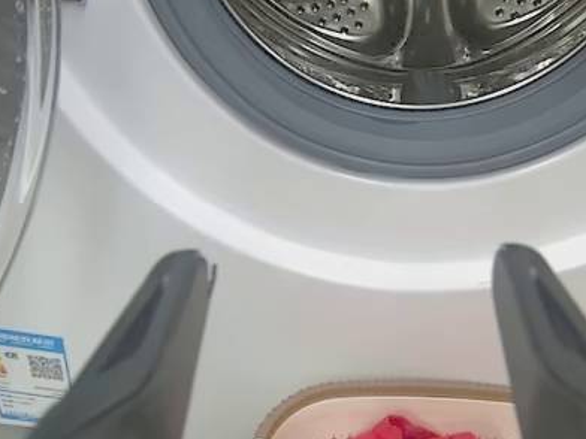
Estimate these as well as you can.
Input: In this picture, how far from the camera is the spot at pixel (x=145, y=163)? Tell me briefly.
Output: Roughly 465 millimetres.
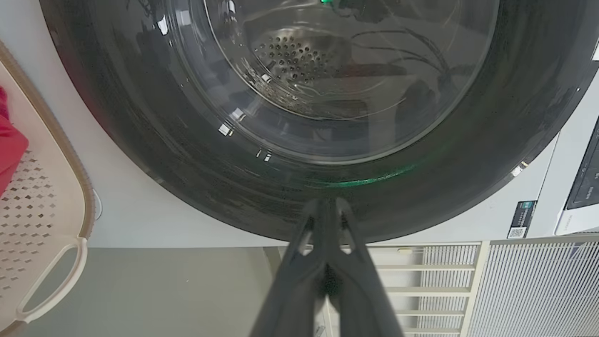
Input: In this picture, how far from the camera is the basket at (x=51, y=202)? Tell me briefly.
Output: Roughly 478 millimetres.
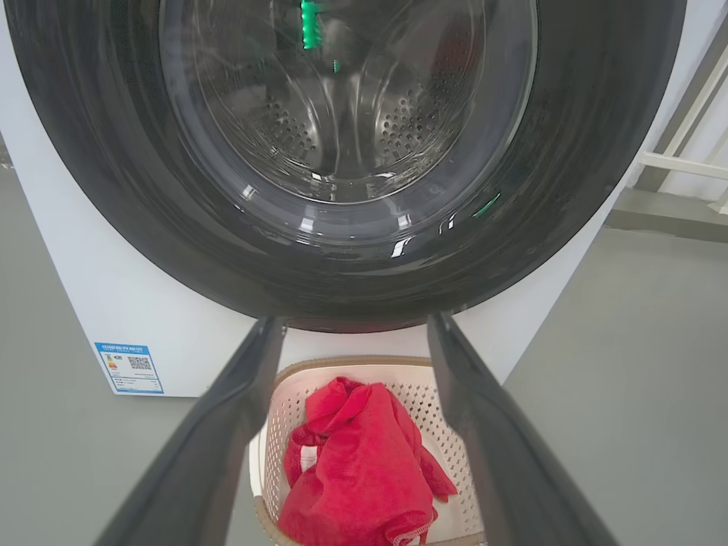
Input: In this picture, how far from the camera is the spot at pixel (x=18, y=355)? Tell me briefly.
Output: Roughly 542 millimetres.
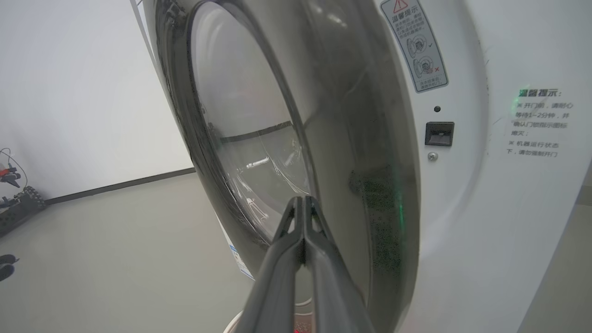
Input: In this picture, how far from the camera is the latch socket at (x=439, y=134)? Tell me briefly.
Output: Roughly 208 millimetres.
